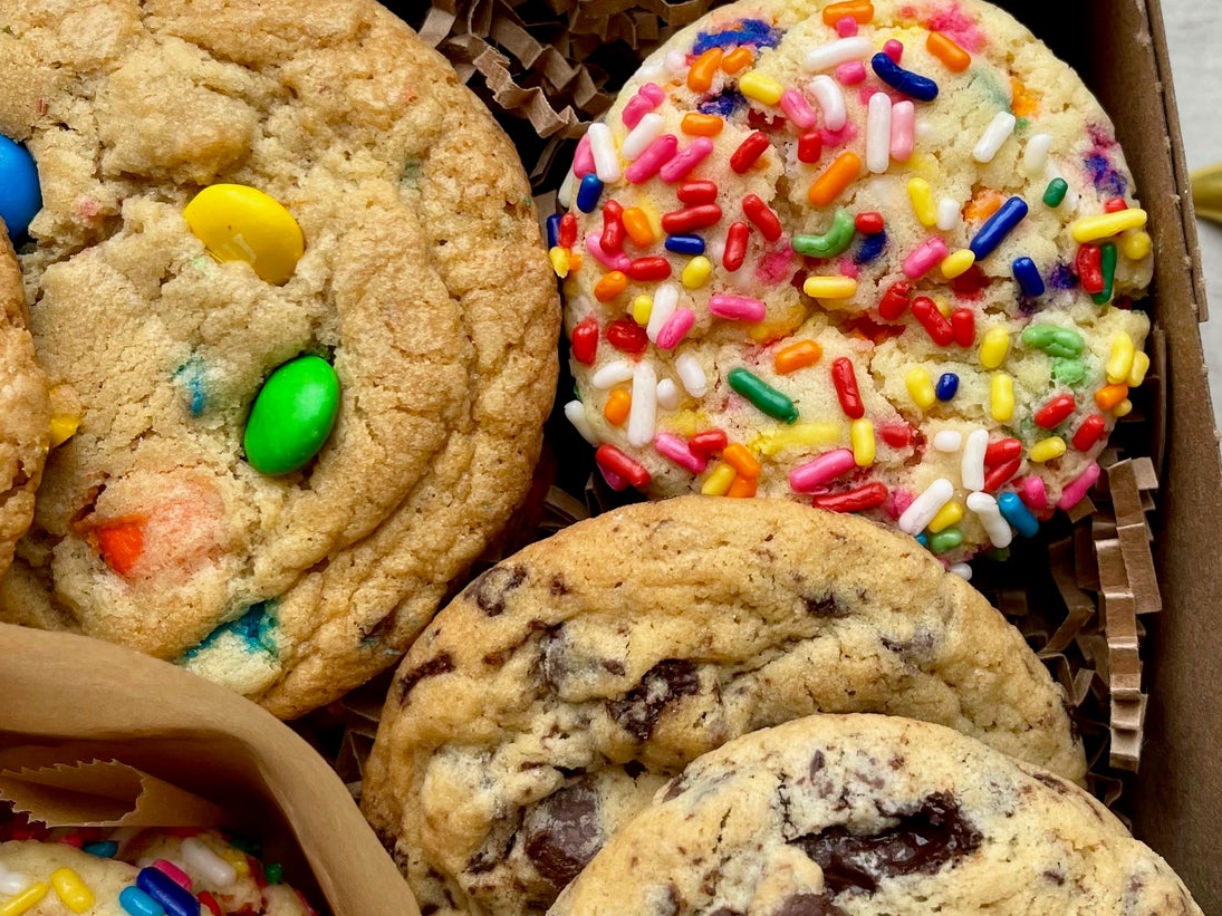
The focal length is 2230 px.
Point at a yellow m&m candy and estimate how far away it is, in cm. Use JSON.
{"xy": [247, 230], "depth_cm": 23.7}
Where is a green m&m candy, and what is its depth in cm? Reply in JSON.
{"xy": [291, 415], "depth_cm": 23.6}
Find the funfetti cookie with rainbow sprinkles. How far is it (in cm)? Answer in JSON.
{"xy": [855, 264], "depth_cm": 24.8}
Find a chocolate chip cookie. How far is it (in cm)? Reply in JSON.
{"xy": [660, 692], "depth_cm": 22.9}
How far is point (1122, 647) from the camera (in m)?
0.25
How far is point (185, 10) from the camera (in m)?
0.24
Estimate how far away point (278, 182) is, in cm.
24.3
